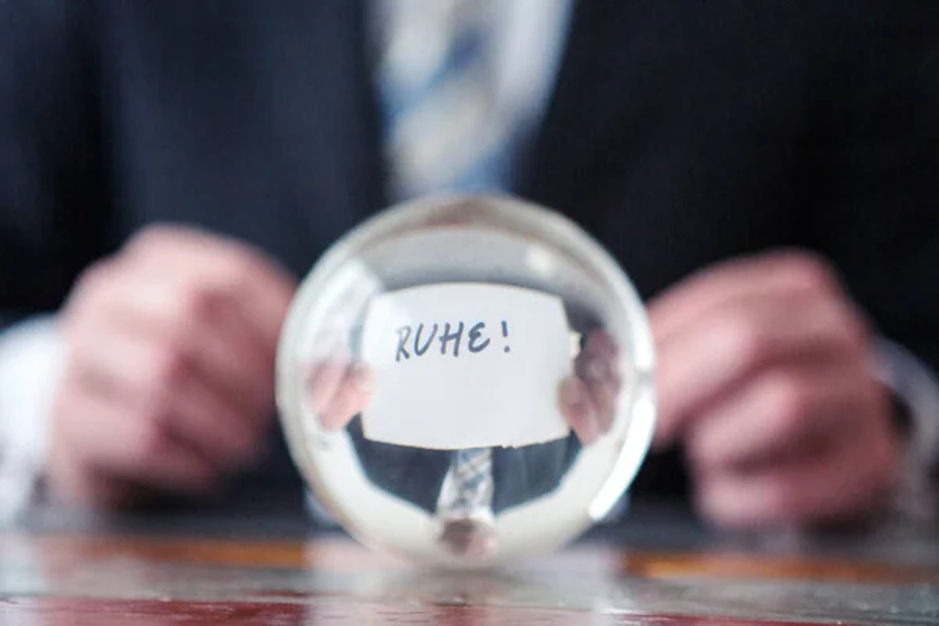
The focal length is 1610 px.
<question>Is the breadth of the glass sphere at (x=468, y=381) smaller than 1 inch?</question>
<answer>nope</answer>
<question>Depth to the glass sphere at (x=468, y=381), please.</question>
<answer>Approximately 37.7 centimeters.</answer>
